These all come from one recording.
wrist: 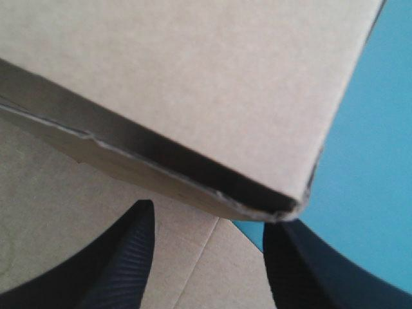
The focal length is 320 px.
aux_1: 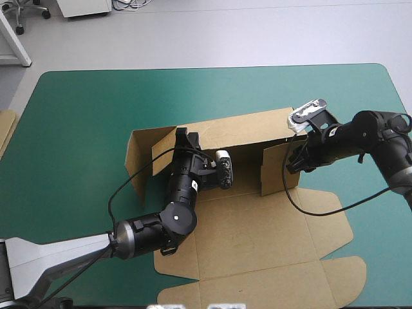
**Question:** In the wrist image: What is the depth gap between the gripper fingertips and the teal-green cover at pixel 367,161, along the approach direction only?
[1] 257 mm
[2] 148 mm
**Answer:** 2

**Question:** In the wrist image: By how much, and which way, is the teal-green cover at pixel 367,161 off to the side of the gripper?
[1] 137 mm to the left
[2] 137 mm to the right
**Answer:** 2

